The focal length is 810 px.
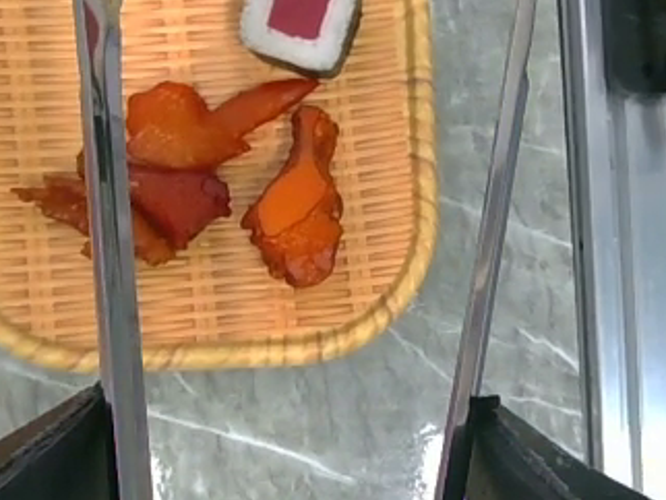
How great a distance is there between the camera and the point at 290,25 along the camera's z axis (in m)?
0.32

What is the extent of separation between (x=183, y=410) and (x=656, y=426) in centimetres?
20.9

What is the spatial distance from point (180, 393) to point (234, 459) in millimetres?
36

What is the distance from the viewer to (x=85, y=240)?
1.079ft

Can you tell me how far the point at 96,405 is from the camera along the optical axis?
0.439ft

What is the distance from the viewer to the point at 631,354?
0.36 meters

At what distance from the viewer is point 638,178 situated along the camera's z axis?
36.7 centimetres

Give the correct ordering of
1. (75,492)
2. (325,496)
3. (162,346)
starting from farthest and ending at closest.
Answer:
(325,496) → (162,346) → (75,492)

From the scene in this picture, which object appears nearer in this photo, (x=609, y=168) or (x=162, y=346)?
(x=162, y=346)

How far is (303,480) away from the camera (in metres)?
0.34

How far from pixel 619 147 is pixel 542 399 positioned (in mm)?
118

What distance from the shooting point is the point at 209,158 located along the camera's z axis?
32.9 cm

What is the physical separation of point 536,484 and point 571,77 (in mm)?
300

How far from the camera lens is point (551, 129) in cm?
36.5

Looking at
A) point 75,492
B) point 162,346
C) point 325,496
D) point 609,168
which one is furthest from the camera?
point 609,168

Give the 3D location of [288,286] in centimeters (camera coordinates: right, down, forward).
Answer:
(-1.8, 1.5, 31.8)

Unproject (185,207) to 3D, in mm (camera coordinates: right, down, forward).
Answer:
(-58, -16, 318)

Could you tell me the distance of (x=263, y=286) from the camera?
13.08 inches

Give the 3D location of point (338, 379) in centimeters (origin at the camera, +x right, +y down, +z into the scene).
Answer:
(0.2, 5.6, 34.6)

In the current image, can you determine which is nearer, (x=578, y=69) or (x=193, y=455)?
(x=193, y=455)

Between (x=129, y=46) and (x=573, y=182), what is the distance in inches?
7.88

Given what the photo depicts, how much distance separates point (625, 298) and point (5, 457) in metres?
0.31

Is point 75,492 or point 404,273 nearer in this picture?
point 75,492
